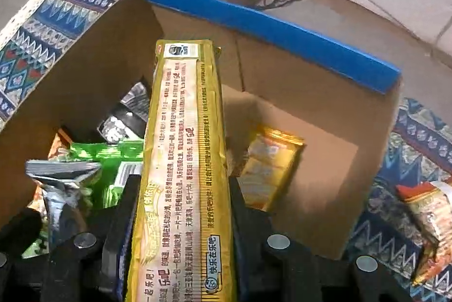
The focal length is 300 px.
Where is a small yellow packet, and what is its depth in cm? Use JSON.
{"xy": [270, 166], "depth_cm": 21.7}
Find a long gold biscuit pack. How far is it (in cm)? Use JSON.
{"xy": [183, 185], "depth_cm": 9.7}
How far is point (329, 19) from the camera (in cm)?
76.3
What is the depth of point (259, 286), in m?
0.066
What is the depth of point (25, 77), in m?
0.391
